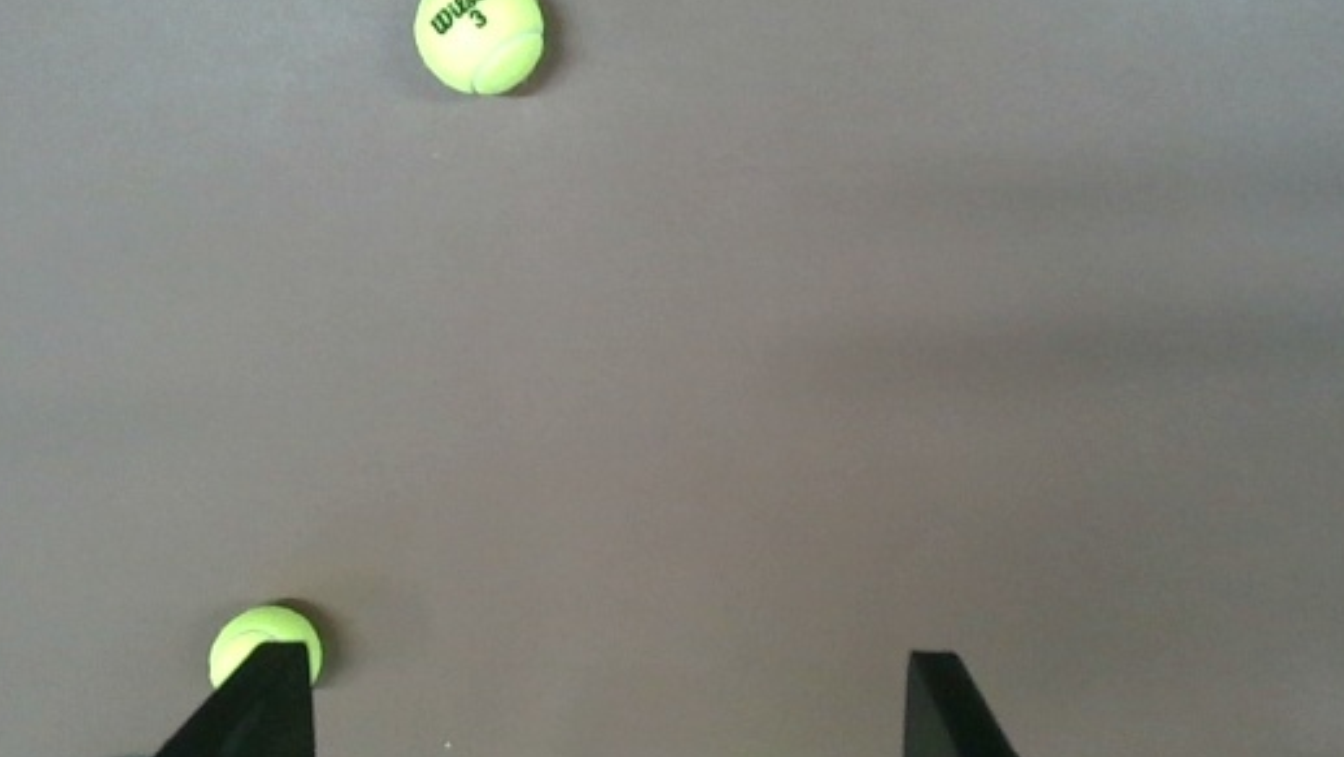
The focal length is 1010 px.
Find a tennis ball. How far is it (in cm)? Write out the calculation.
Position in the image: (477, 14)
Endpoints: (414, 28), (542, 28)
Size in the image = 542 − 414 = 128 px
Physical size ≈ 6.6 cm
Depth = focal length × physical size / size in the image = 1010 × 6.6 / 128 = 52.1 cm
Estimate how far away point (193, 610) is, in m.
0.671
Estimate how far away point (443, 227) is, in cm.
60.8
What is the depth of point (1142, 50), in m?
0.576
